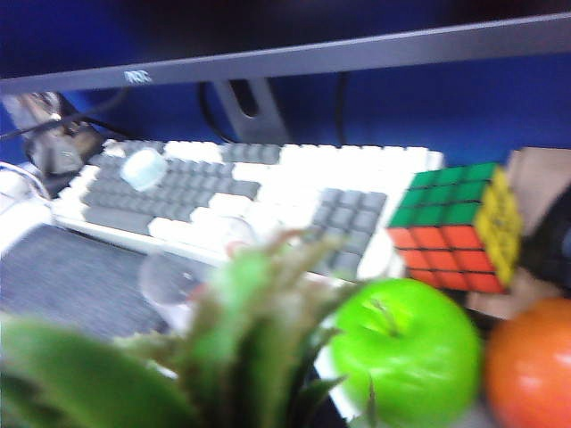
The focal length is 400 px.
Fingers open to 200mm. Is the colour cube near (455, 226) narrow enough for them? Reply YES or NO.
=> YES
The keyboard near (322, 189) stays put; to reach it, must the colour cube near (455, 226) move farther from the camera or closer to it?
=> farther
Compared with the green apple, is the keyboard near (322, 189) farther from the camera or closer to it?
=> farther
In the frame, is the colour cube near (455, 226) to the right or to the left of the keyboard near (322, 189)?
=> right
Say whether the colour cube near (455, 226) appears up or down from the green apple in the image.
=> up
